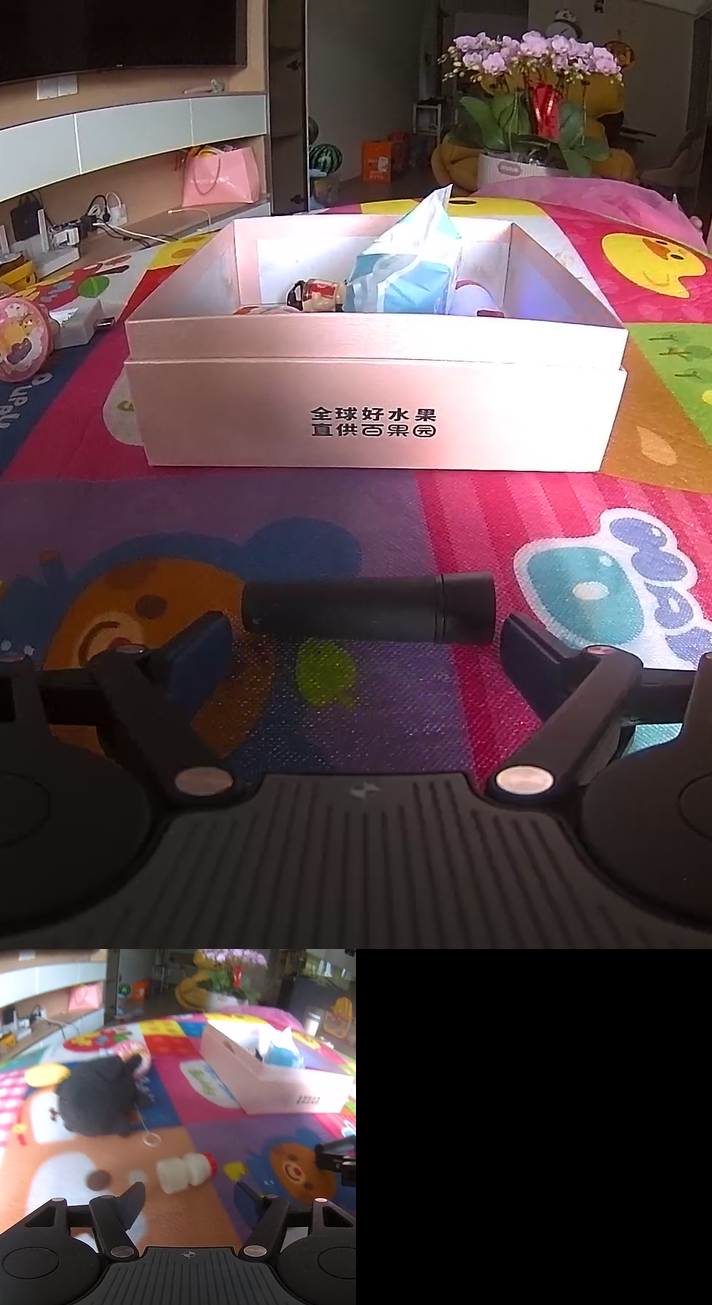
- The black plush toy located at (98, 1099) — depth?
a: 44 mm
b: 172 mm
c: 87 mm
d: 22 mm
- b
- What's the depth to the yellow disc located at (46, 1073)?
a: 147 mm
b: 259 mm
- b
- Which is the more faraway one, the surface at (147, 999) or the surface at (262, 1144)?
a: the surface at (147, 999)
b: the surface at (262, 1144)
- a
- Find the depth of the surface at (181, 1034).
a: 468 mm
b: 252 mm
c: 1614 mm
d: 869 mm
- a
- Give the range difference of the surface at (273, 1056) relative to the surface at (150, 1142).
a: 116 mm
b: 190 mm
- a
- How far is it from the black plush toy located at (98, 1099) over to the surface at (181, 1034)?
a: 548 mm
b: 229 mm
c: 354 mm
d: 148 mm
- c
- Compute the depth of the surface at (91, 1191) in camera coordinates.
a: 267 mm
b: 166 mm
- b
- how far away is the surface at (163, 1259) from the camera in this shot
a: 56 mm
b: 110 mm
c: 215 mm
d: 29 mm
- a
